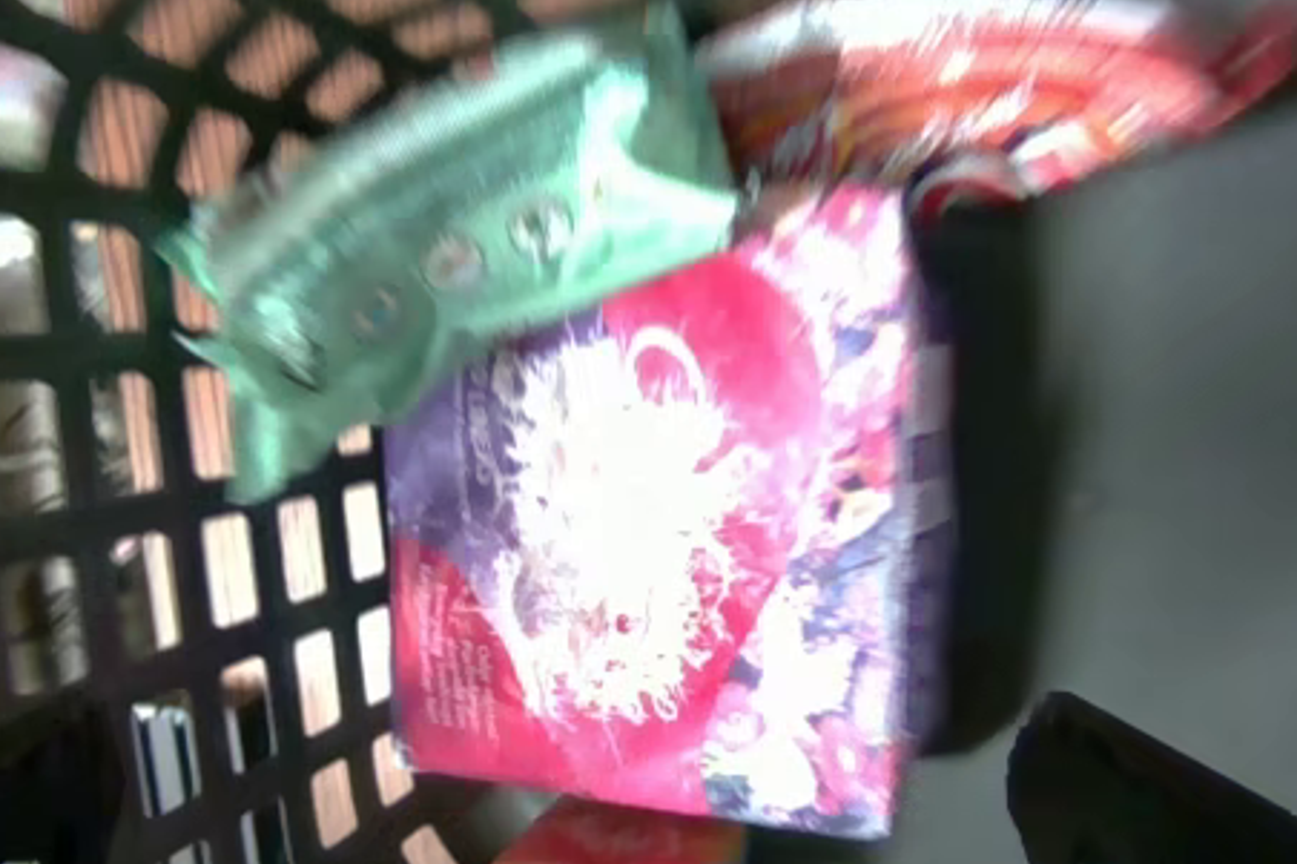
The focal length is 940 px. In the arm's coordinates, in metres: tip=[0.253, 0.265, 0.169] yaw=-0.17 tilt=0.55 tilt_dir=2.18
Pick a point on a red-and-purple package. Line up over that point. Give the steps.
Red-and-purple package: at (655, 475)
Where the gripper would land: (751, 552)
Error right in the image ≈ -0.020 m
Error up in the image ≈ 0.014 m
Image right, in the arm's axes = (cos(yaw), sin(yaw)) = (cos(-0.17), sin(-0.17)) = (0.986, -0.169)
Image up, in the arm's axes = (-sin(yaw), cos(yaw)) = (0.169, 0.986)
Move = error right × image right + error up × image up = -0.020 × (0.986, -0.169) + 0.014 × (0.169, 0.986) = (-0.017, 0.017) m
Target = tip + move = (0.253, 0.265) + (-0.017, 0.017) = (0.236, 0.282) m
Distance to move = √((-0.017)² + 0.017²) = 0.024 m
Lined up to begin with (within 0.02 m)? 0.024 ≥ 0.02, so no
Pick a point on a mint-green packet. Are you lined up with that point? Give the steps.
Mint-green packet: at (529, 188)
Where the gripper would land: (751, 552)
Error right in the image ≈ -0.042 m
Error up in the image ≈ 0.071 m
Image right, in the arm's axes = (cos(yaw), sin(yaw)) = (cos(-0.17), sin(-0.17)) = (0.986, -0.169)
Image up, in the arm's axes = (-sin(yaw), cos(yaw)) = (0.169, 0.986)
Move = error right × image right + error up × image up = -0.042 × (0.986, -0.169) + 0.071 × (0.169, 0.986) = (-0.029, 0.077) m
Target = tip + move = (0.253, 0.265) + (-0.029, 0.077) = (0.224, 0.342) m
Distance to move = √((-0.029)² + 0.077²) = 0.082 m
Lined up (within 0.02 m)? 0.082 ≥ 0.02, so no
